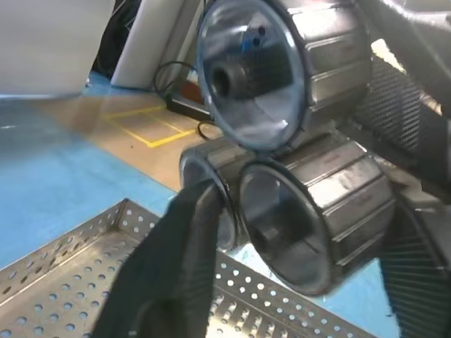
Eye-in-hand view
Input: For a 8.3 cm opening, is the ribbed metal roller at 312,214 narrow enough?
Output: yes
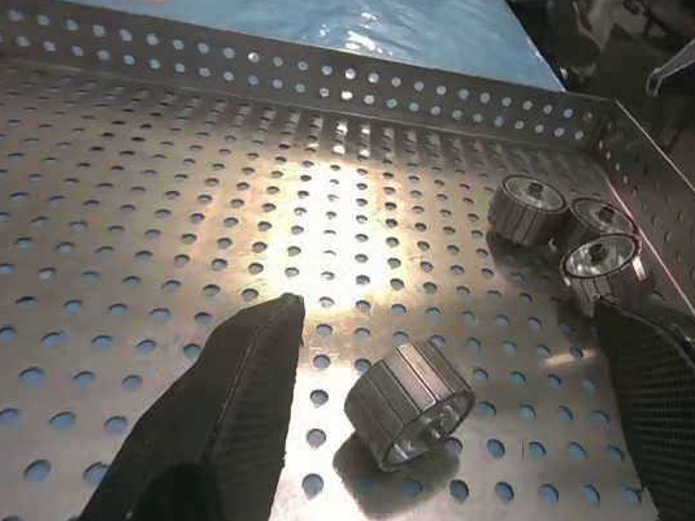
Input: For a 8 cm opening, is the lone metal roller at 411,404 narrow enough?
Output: yes
